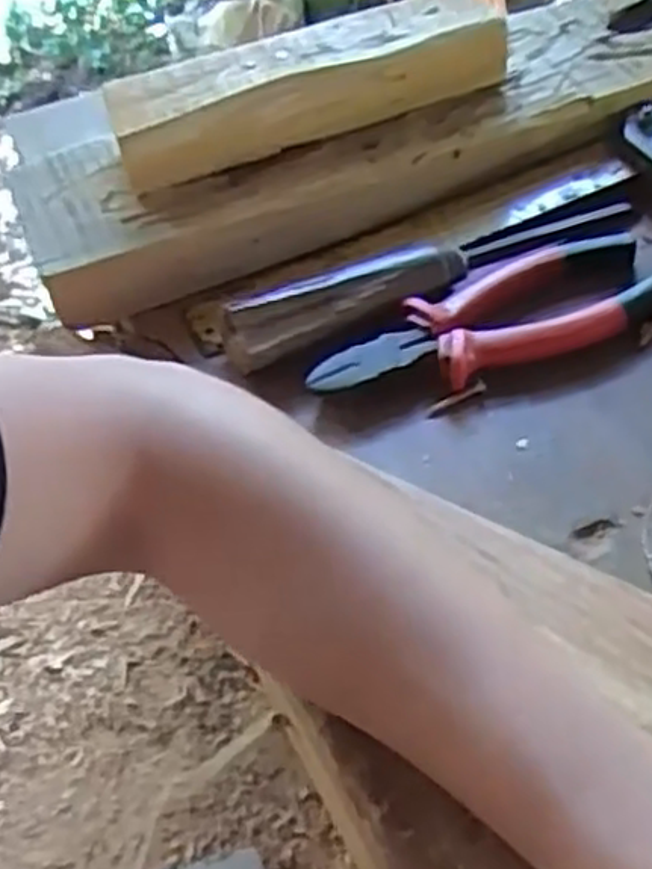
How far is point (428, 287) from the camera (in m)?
0.479
